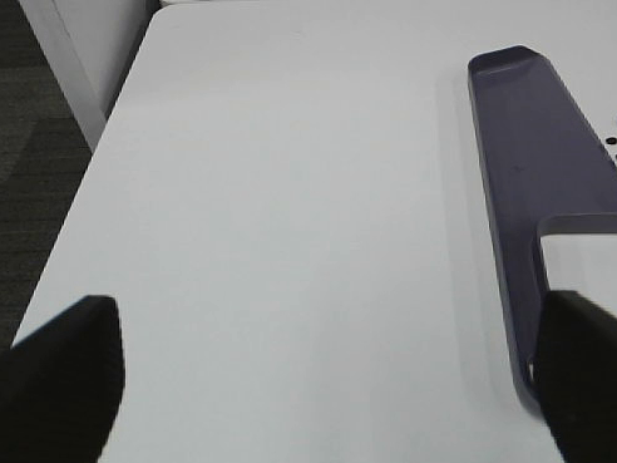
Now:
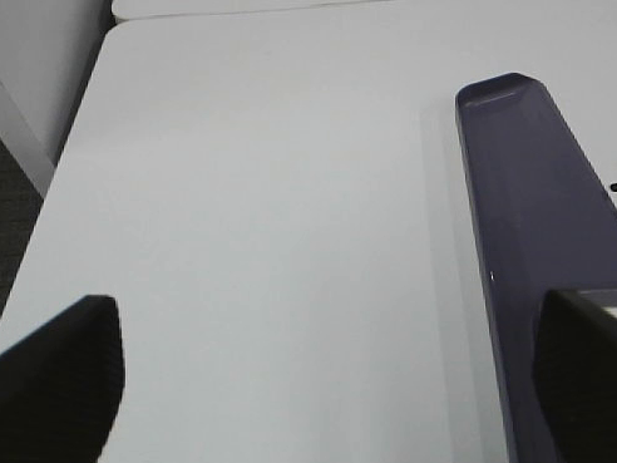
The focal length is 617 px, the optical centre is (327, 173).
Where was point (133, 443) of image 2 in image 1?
[174, 330]
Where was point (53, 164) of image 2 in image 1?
[104, 118]
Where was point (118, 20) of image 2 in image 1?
[164, 4]
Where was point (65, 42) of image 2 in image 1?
[119, 15]
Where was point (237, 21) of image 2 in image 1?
[271, 6]
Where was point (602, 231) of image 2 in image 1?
[597, 173]
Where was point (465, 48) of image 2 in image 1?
[478, 30]
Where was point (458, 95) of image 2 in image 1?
[470, 64]
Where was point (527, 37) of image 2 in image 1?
[534, 21]
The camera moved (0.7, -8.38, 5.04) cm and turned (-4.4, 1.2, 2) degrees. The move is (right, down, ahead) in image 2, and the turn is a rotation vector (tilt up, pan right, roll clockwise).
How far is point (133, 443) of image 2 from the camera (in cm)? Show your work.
In image 1: (174, 330)
Lens distortion: small
With the camera's turn undone = (174, 330) rotated by (4.4, -1.2, -2) degrees = (168, 286)
Parallax in y = 286 − 443 = -157 px
Pixels from centre = 286 − 173 = 113 px
Depth = (focal length × move down − pixels from centre × move ahead) / parallax = (617 × (-8.38) − 113 × 5.04) / (-157) = (-5170.46 − 569.52) / (-157) = -5739.98 / (-157) = 36.6 cm
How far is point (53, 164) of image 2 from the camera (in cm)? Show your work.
In image 1: (104, 118)
Lens distortion: small
With the camera's turn undone = (104, 118) rotated by (4.4, -1.2, -2) degrees = (84, 77)
Parallax in y = 77 − 164 = -87 px
Pixels from centre = 77 − 173 = -96 px
Depth = (focal length × move down − pixels from centre × move ahead) / parallax = (617 × (-8.38) − (-96) × 5.04) / (-87) = (-5170.46 − (-483.84)) / (-87) = -4686.62 / (-87) = 53.9 cm
